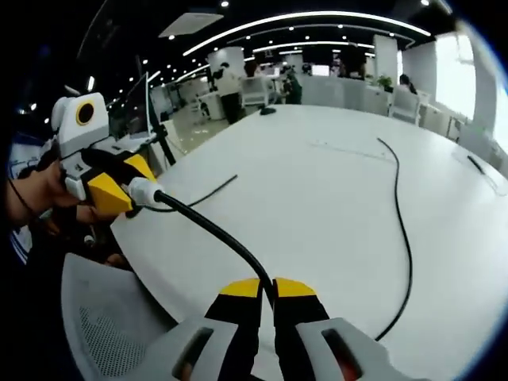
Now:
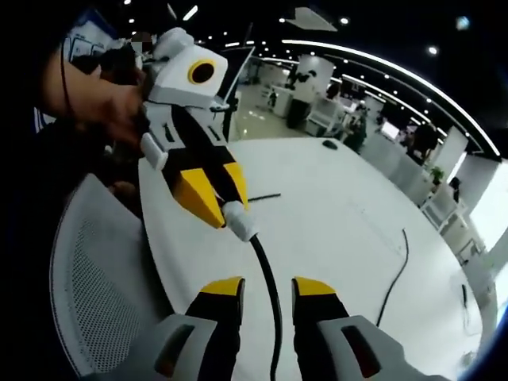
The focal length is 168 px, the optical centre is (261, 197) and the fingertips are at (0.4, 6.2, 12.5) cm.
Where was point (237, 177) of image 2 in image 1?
[139, 163]
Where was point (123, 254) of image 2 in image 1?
[127, 306]
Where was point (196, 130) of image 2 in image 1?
[99, 153]
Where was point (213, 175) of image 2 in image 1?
[114, 171]
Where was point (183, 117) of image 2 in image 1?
[89, 152]
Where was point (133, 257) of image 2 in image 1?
[138, 305]
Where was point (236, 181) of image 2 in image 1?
[137, 166]
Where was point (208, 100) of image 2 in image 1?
[104, 129]
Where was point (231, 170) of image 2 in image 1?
[132, 161]
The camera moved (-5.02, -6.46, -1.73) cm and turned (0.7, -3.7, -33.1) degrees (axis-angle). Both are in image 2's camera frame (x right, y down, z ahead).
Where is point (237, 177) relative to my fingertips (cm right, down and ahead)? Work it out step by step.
Same point in image 1: (139, 163)
Lens distortion: too large to triangulate
Depth ≈ 13.9 cm
Right of the camera = (x − centre x) × depth ÷ focal length = (237 − 261) × 13.9 ÷ 168 = -2.0 cm
Down from the camera = (y − centre y) × depth ÷ focal length = (177 − 197) × 13.9 ÷ 168 = -1.7 cm
From the fingertips = (right, down, depth) − fingertips = (-2.0, -1.7, 13.9) − (0.4, 6.2, 12.5) = (-2.4, -7.9, 1.4) cm
Is that point where the fingertips would close? no
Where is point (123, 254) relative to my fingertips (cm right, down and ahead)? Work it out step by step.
Same point in image 1: (127, 306)
Lens distortion: too large to triangulate
Depth ≈ 19.8 cm
Right of the camera ≈ -23.3 cm
Down from the camera ≈ 9.6 cm
From the fingertips = (right, down, depth) − fingertips = (-23.3, 9.6, 19.8) − (0.4, 6.2, 12.5) = (-23.7, 3.4, 7.3) cm
Is that point where the fingertips would close? no
